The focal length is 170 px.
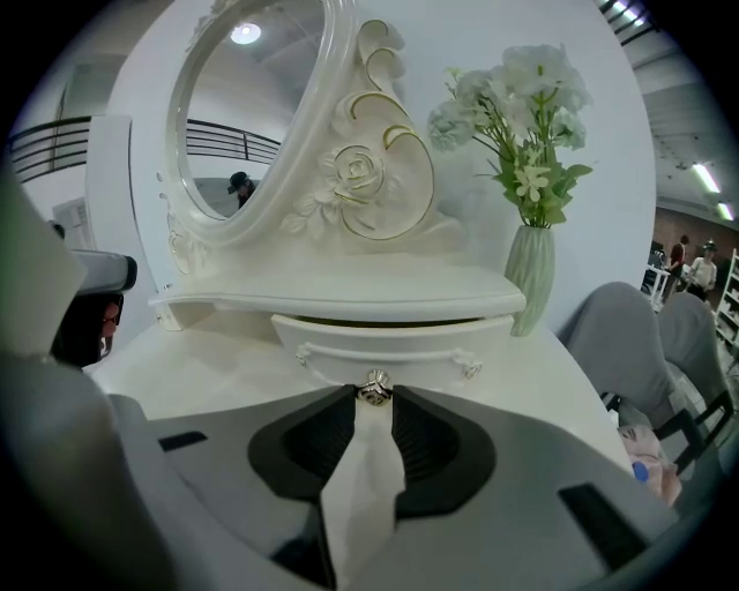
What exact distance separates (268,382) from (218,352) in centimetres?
13.6

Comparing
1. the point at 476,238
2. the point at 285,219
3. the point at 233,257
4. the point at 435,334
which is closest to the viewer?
the point at 435,334

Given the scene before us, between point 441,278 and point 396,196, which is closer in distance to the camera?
point 441,278

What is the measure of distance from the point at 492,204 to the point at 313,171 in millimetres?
214

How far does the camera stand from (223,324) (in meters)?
0.286

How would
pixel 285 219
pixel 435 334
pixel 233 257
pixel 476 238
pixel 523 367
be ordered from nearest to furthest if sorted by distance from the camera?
pixel 435 334
pixel 523 367
pixel 476 238
pixel 285 219
pixel 233 257

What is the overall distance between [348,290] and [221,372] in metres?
0.226

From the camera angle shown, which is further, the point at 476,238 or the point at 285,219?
the point at 285,219

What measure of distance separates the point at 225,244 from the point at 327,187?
8.87 inches

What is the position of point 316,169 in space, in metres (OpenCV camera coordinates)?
(-0.068, -0.159, 0.182)

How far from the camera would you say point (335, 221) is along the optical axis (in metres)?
0.207

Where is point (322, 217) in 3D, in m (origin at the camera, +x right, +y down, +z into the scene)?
(-0.064, -0.104, 0.209)

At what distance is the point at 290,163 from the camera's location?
0.574 feet

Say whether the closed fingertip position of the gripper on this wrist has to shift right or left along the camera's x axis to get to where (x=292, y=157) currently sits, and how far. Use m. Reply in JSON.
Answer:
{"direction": "left", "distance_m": 0.091}

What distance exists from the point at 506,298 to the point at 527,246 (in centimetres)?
9.9

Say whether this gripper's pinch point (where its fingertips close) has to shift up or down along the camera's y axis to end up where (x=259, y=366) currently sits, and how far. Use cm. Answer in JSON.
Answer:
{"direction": "down", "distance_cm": 3.5}

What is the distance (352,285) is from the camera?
0.122 meters

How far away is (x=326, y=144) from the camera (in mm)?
165

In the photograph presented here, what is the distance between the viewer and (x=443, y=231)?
0.184 meters

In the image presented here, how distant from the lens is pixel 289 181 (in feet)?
0.616

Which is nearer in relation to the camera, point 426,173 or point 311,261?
point 426,173

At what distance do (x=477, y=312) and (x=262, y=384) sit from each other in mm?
221

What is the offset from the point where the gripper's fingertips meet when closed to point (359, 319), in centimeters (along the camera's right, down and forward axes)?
(-0.1, -4.0, 0.2)

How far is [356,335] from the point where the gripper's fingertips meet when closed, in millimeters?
30

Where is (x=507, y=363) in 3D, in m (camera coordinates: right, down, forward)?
(0.141, 0.068, 0.150)

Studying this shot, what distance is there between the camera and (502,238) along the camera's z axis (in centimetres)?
17.1

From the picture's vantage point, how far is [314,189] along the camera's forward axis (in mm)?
195
